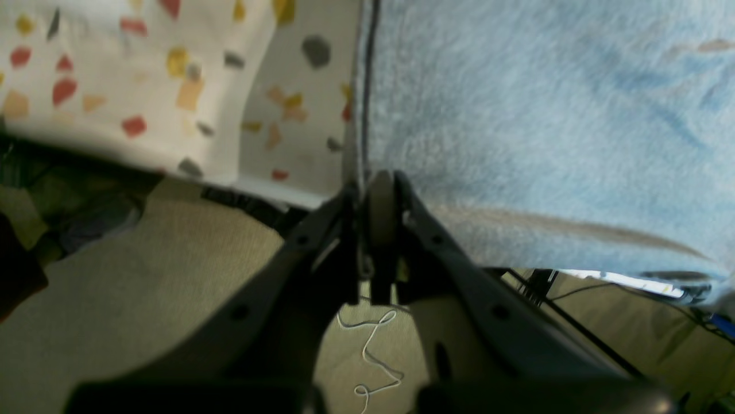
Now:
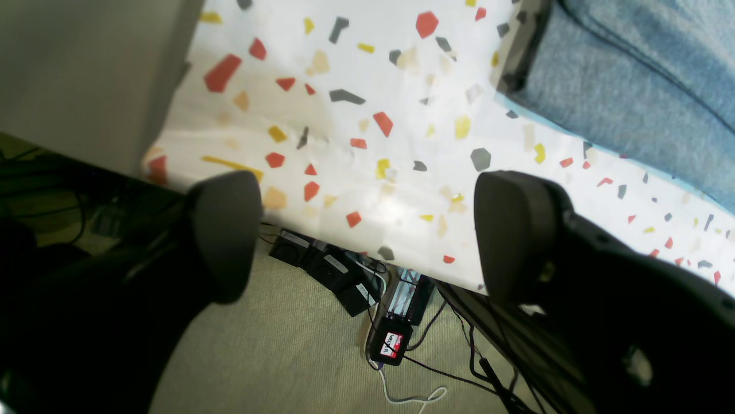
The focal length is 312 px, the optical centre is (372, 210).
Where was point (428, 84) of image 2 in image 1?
out of view
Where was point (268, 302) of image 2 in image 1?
[208, 246]
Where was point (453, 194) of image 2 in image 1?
[286, 95]
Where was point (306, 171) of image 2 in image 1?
[58, 66]
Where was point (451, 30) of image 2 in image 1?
out of view
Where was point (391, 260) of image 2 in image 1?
[200, 176]
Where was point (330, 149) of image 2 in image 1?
[91, 35]
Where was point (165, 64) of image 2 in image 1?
out of view
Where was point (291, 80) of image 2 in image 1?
out of view
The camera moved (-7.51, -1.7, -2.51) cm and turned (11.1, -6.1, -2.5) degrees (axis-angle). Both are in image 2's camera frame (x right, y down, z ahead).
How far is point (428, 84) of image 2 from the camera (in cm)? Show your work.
Same point in image 1: out of view, so can't triangulate
Depth by eye ≈ 18.1 cm
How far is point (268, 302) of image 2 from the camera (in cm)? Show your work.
Same point in image 1: (208, 246)
Lens distortion: small
Corrected for the turn = (208, 246) rotated by (-11.1, 6.1, 2.5) degrees = (240, 300)
Disparity in x = 240 − 268 = -28 px
Pixels from centre = 240 − 372 = -132 px
Depth = (focal length × move right − pixels from centre × move ahead) ÷ disparity = (312 × (-7.51) − (-132) × (-2.51)) ÷ (-28) = (-2343.12 − 331.32) ÷ (-28) = -2674.44 ÷ (-28) = 95.5 cm
